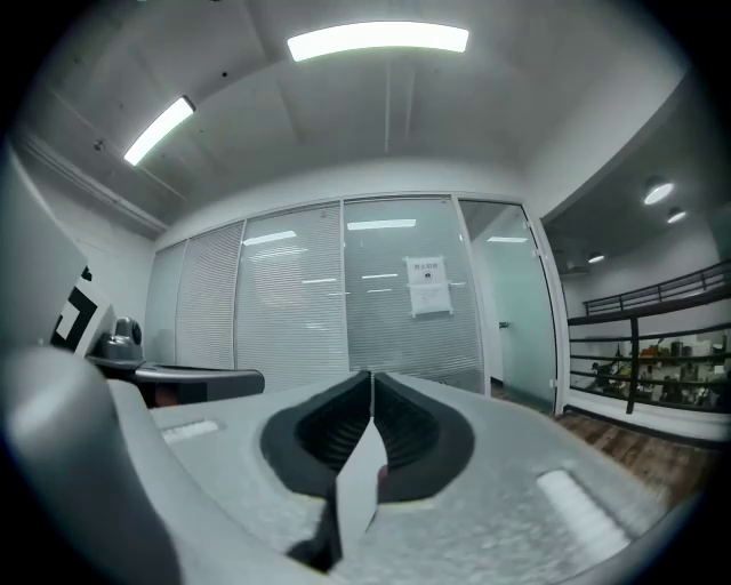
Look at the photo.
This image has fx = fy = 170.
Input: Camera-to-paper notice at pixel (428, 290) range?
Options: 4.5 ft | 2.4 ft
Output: 4.5 ft
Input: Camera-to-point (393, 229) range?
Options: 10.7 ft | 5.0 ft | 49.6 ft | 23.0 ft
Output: 5.0 ft
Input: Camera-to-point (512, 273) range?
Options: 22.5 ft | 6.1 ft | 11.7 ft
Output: 6.1 ft
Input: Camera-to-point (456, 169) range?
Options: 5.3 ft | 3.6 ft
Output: 5.3 ft
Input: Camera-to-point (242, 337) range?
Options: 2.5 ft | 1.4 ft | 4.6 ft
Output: 4.6 ft
